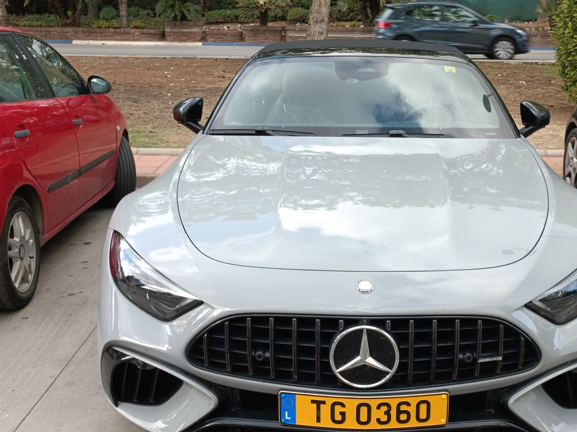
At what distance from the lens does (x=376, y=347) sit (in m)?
2.84

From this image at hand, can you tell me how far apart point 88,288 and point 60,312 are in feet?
1.32

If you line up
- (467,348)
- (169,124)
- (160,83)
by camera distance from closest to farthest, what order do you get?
(467,348), (169,124), (160,83)

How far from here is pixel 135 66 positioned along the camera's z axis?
17.3 metres

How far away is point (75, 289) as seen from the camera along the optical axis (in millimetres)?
5390

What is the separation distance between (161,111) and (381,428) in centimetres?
980

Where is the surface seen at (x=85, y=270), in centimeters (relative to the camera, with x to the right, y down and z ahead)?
(-129, 35, 575)

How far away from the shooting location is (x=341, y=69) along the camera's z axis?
15.9 feet

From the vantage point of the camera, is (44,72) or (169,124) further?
(169,124)

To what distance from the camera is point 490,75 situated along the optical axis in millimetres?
17032

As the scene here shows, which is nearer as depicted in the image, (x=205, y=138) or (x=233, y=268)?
(x=233, y=268)

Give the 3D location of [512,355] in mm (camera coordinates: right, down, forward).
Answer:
(753, 470, 2887)

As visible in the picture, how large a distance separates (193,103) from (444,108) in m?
1.53

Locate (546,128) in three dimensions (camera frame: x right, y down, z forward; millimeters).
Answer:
(3367, -1149, 11214)

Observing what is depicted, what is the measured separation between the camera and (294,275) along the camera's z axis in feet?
9.65

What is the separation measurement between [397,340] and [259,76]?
2.45 metres

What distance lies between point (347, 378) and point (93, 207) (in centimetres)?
508

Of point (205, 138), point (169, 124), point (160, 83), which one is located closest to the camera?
point (205, 138)

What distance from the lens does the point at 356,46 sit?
5188mm

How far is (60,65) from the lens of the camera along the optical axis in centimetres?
640

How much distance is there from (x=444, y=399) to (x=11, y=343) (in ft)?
8.49

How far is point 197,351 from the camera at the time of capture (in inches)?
118
